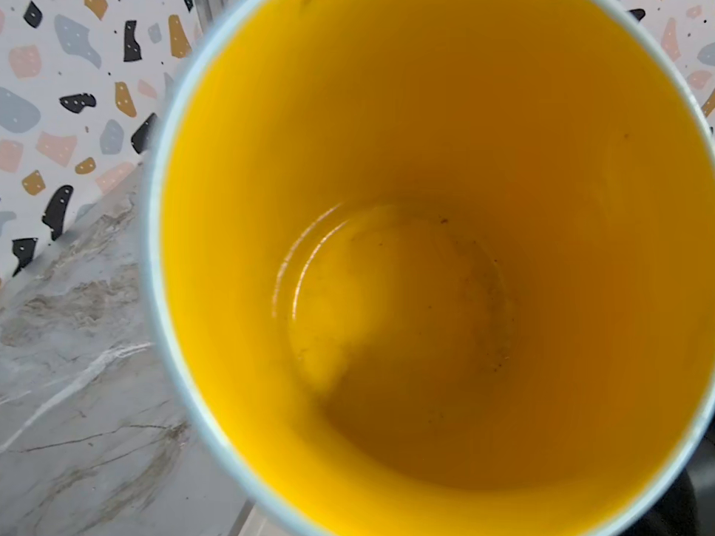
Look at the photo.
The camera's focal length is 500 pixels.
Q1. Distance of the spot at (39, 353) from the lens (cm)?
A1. 49.5 centimeters.

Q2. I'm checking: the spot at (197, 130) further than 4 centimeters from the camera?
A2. Yes.

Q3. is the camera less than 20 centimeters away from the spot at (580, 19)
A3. Yes.

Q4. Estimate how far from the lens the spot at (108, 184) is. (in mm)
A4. 680 millimeters.

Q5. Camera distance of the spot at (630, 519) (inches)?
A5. 2.3 inches.

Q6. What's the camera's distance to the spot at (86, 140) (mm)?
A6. 643 millimeters.

